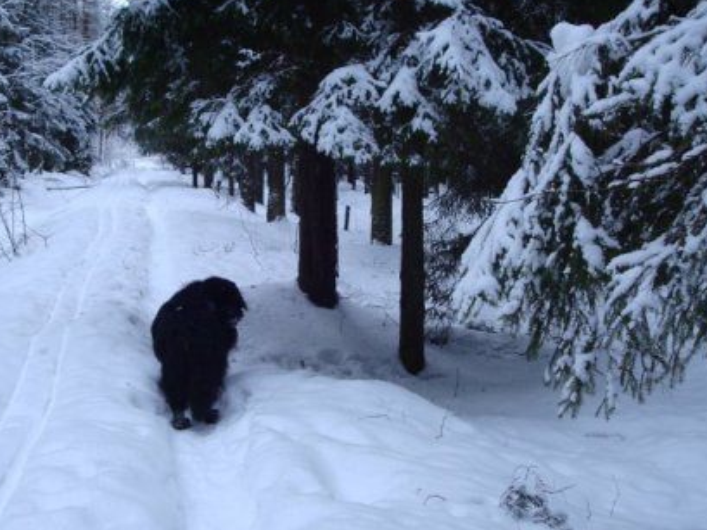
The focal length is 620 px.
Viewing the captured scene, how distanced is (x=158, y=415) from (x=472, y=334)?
7.04m

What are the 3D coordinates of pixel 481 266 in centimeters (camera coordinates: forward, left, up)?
(362, -72, -1)

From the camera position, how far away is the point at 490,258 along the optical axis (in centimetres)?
361

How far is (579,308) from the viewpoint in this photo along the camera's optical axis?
3664 millimetres

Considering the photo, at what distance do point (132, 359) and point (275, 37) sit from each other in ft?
14.7

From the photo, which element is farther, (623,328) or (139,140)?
(139,140)

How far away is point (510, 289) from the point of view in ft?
11.8

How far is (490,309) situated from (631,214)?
3.27 feet

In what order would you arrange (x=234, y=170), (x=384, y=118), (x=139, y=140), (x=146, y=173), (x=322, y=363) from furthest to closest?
1. (x=146, y=173)
2. (x=234, y=170)
3. (x=139, y=140)
4. (x=322, y=363)
5. (x=384, y=118)

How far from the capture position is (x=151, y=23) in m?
7.53

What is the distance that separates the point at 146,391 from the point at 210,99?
3.95 metres

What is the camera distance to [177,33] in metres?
7.95

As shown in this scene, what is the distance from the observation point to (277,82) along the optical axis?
26.0 feet

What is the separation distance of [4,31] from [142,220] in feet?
24.1

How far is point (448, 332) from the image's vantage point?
11.2m

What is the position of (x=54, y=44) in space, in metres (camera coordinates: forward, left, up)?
(31.87, 15.91, 11.77)

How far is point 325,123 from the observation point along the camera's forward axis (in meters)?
6.84

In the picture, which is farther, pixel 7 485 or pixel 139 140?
pixel 139 140

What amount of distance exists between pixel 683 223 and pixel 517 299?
90cm

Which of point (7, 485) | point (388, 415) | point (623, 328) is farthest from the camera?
point (388, 415)

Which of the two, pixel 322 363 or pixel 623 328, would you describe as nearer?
pixel 623 328

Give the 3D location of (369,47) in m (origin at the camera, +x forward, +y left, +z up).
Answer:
(7.72, -0.18, 2.69)

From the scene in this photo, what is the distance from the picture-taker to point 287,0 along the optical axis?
7.69m
